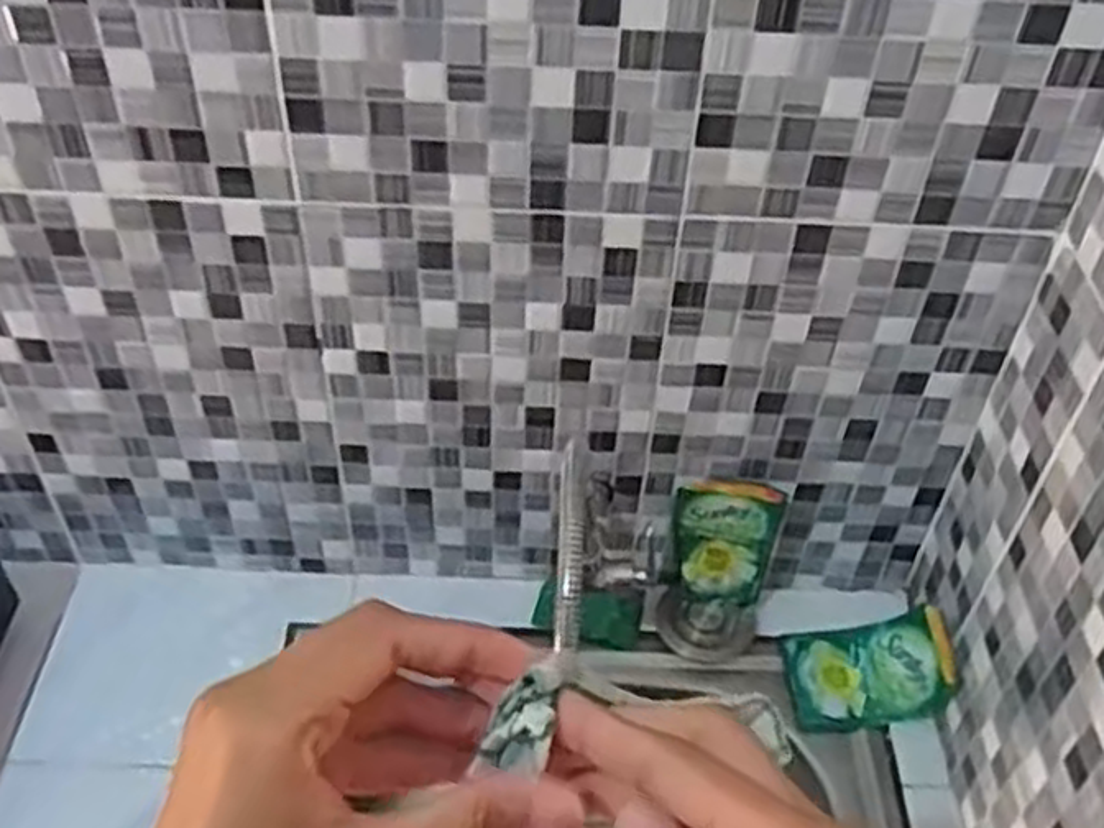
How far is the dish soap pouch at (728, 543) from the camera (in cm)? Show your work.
Opposite edges: (738, 480), (739, 606)
True size ≈ 10.6 cm
Apparent size = √((739 − 738)² + (606 − 480)²) = 126 px
Focal length ≈ 1050 px
Distance from the camera = focal length × true size ÷ apparent size = 1050 × 10.6 ÷ 126 = 88.3 cm
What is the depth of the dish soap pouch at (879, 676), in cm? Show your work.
Opposite edges: (788, 692), (954, 652)
True size ≈ 14.2 cm
Apparent size = √((954 − 788)² + (692 − 652)²) = 171 px
Distance from the camera = focal length × true size ÷ apparent size = 1050 × 14.2 ÷ 171 = 87.2 cm
